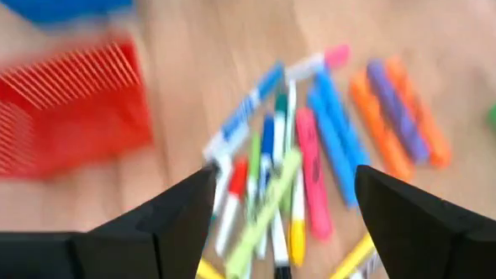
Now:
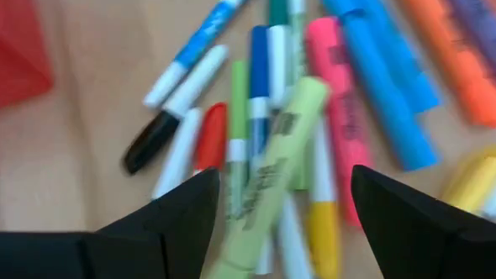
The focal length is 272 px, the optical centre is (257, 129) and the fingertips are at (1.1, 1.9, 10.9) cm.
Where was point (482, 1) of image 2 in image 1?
[402, 103]
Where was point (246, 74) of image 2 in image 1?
[260, 142]
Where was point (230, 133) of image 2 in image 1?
[249, 176]
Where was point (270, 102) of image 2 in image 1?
[272, 160]
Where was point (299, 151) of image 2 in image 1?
[285, 188]
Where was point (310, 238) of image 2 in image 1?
[290, 236]
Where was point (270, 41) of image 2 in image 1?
[275, 123]
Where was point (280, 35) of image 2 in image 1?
[281, 120]
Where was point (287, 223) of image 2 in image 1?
[277, 227]
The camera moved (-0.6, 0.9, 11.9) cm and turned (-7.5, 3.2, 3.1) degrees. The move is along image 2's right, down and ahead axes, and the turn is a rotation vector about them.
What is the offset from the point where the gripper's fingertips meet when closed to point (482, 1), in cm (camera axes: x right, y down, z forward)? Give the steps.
In image 1: (402, 103)
Lens distortion: small
Without the rotation = (402, 103) rotated by (7.5, -3.2, -3.1) degrees = (384, 60)
Disparity in x = 384 − 482 = -98 px
Pixels from centre = 384 − 257 = 127 px
Depth = (focal length × move right − pixels from centre × move ahead) / disparity = (272 × (-0.6) − 127 × 11.9) / (-98) = (-163.2 − 1511.3) / (-98) = -1674.5 / (-98) = 17.1 cm
Right of the camera ≈ 14.4 cm
Down from the camera ≈ -8.1 cm
Offset = (right, down, depth) − fingertips = (14.4, -8.1, 17.1) − (1.1, 1.9, 10.9) = (13.3, -10.0, 6.2) cm
Between the fingers? no
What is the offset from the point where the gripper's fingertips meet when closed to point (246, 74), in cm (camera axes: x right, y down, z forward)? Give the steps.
In image 1: (260, 142)
Lens distortion: small
Without the rotation = (260, 142) rotated by (7.5, -3.2, -3.1) degrees = (245, 107)
Disparity in y = 107 − 74 = 33 px
Pixels from centre = 107 − 129 = -22 px
Depth = (focal length × move down − pixels from centre × move ahead) / disparity = (272 × 0.9 − (-22) × 11.9) / 33 = (244.8 − (-261.8)) / 33 = 506.6 / 33 = 15.4 cm
Right of the camera = (x − centre x) × depth / focal length = (246 − 257) × 15.4 / 272 = -0.6 cm
Down from the camera = (y − centre y) × depth / focal length = (74 − 129) × 15.4 / 272 = -3.1 cm
Offset = (right, down, depth) − fingertips = (-0.6, -3.1, 15.4) − (1.1, 1.9, 10.9) = (-1.7, -5.0, 4.5) cm
Between the fingers? no
